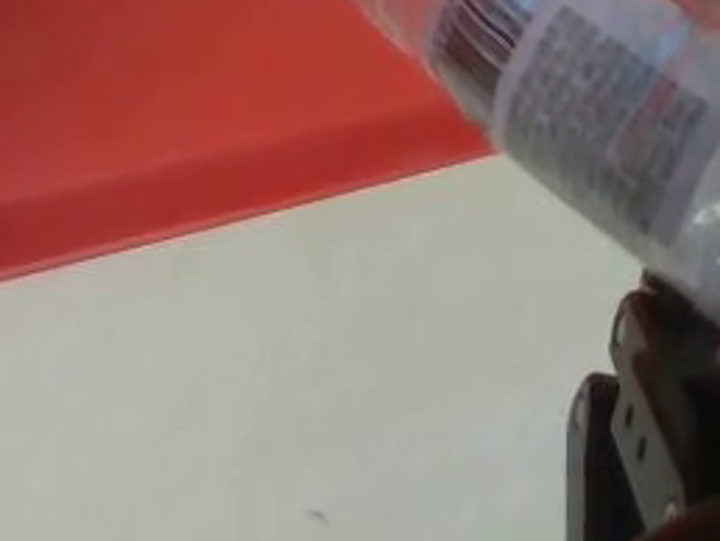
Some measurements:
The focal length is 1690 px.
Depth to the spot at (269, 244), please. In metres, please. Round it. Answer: It's 0.43 metres away.
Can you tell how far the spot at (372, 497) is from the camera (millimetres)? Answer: It's about 549 millimetres away.
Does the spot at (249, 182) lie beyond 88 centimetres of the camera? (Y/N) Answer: N
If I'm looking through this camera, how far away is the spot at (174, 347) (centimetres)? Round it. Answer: 44 centimetres, roughly.
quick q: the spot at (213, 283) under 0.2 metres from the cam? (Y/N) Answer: N
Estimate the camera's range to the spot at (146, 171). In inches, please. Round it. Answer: I'd say 15 inches.
